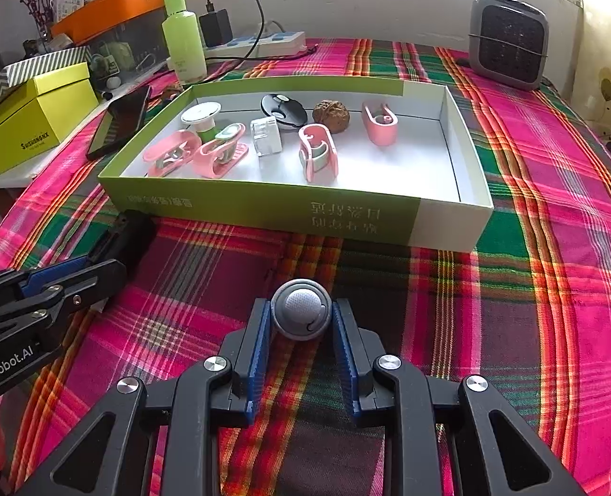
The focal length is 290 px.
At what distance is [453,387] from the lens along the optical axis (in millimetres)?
71

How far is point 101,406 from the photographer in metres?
0.054

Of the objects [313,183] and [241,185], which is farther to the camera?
[313,183]

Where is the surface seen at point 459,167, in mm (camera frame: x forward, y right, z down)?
(168, 102, -52)

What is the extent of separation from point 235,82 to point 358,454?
28.6 centimetres

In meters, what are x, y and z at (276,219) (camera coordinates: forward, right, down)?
(0.153, -0.015, -0.015)

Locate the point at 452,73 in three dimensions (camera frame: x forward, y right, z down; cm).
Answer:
(30.8, 20.4, -23.6)

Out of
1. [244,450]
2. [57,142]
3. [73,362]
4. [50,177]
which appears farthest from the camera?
[57,142]

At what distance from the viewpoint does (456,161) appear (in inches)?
6.88

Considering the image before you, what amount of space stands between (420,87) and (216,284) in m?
0.214

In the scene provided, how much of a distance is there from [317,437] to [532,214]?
184 millimetres

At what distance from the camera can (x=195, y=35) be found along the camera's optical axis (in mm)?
303

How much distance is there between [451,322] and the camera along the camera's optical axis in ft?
0.396

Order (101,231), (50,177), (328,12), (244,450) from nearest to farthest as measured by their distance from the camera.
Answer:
(244,450), (101,231), (50,177), (328,12)

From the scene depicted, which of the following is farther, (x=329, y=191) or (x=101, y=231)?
(x=101, y=231)

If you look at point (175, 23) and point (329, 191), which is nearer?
point (329, 191)

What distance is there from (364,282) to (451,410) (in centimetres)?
8.1

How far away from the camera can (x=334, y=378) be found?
0.114 m

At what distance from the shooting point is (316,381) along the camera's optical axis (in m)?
0.113

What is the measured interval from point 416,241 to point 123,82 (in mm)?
645

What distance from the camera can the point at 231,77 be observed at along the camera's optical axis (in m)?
0.330

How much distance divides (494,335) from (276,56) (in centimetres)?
45.2

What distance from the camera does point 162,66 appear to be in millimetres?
482
